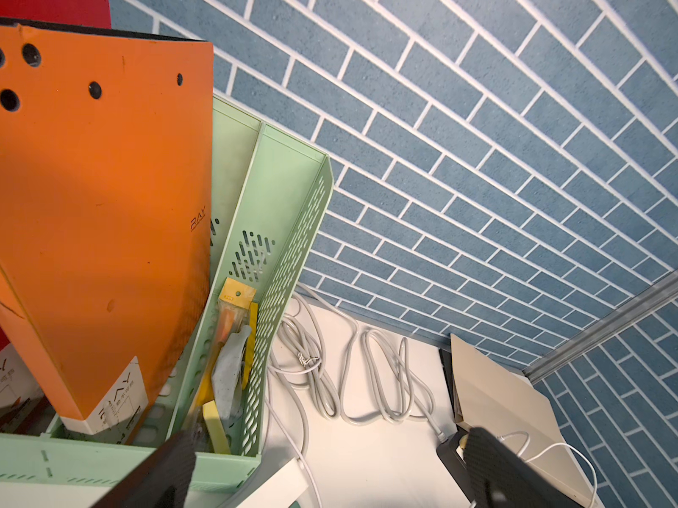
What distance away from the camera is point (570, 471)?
571 millimetres

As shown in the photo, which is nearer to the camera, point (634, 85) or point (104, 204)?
point (104, 204)

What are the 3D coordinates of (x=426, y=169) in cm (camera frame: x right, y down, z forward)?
(13.7, -12.4, 46.3)

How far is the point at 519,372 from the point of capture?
797mm

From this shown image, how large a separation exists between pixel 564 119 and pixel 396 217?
269 millimetres

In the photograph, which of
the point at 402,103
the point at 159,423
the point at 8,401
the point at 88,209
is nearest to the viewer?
the point at 88,209

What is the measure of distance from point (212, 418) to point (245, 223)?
9.12 inches

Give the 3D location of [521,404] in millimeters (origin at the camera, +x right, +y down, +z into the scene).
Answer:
(409, 319, 637)

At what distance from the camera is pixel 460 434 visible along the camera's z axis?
18.90 inches

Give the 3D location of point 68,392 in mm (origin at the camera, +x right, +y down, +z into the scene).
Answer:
(-187, 89, 184)

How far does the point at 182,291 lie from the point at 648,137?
2.291ft

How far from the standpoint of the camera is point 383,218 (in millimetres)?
507

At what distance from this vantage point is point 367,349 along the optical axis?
1.762 ft

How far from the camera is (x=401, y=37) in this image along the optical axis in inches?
14.56

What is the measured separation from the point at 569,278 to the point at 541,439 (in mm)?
323

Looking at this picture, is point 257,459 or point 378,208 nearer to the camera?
point 257,459

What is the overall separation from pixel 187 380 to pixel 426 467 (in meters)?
0.375

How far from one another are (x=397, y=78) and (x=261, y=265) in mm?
311

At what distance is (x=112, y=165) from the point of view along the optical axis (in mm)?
184

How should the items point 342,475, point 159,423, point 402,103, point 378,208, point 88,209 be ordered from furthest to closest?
point 378,208
point 402,103
point 342,475
point 159,423
point 88,209

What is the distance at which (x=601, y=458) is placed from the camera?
647 mm

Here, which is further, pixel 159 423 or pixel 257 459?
pixel 159 423

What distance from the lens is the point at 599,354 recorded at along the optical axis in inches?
28.03
